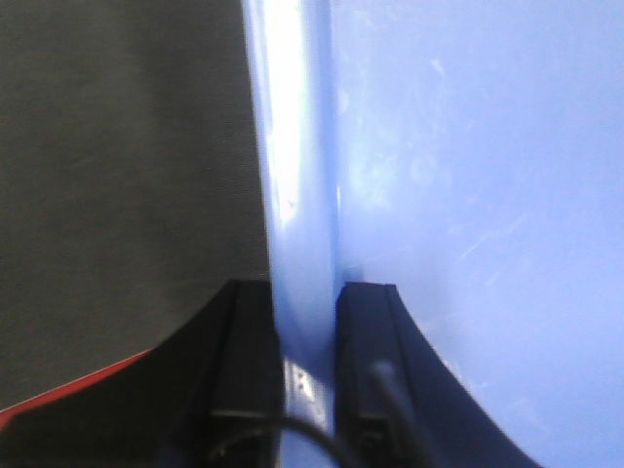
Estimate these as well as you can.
Question: Which is nearer in depth, pixel (365, 399) or pixel (572, 21)? Tell me briefly.
Answer: Pixel (365, 399) sits closer.

Question: Determine the distance from pixel (549, 209) to the blue tray near (468, 194). I need it in millimeters. Tell me briefly.
Answer: Around 25 mm.

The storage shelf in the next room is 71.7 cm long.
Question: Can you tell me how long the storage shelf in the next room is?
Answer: The storage shelf in the next room is 71.7 cm long.

Question: What is the distance between the camera and pixel (549, 209), in millimeters? Tell me briefly.
Answer: 142 mm, roughly.

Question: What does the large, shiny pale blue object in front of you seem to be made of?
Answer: Smooth plastic

Question: Which one is deeper in the image, the blue tray near (468, 194) or pixel (311, 376)? Tell me briefly.
Answer: The blue tray near (468, 194) lies farther out.

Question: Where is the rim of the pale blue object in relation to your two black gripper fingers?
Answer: The rim is between the two gripper fingers.

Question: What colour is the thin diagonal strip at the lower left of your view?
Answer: The strip is red.

